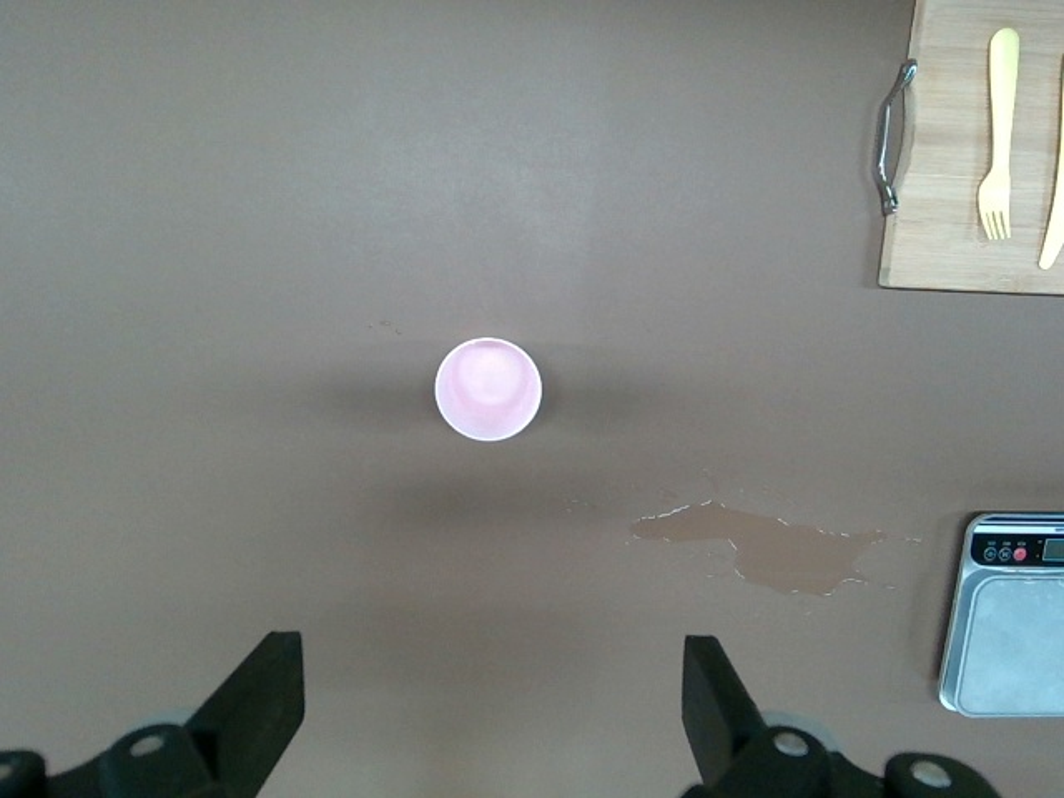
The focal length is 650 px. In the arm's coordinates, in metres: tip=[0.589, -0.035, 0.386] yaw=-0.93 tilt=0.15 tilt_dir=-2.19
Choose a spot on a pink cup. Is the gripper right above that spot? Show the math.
Pink cup: at (489, 386)
Going straight down, the gripper lands at: (502, 375)
Error right in the picture: about -0.012 m
Error up in the picture: about -0.009 m
Picture right, in the arm's axes = (cos(yaw), sin(yaw)) = (cos(-0.93), sin(-0.93)) = (0.598, -0.802)
Picture up, in the arm's axes = (-sin(yaw), cos(yaw)) = (0.802, 0.598)
Move = error right * picture right + error up * picture up = -0.012 * (0.598, -0.802) + (-0.009) * (0.802, 0.598) = (-0.014, 0.004) m
Goal = tip + move = (0.589, -0.035) + (-0.014, 0.004) = (0.575, -0.031) m
Distance to move = sqrt((-0.014)^2 + 0.004^2) = 0.015 m
Lined up (within 0.02 m)? 0.015 < 0.02, so yes
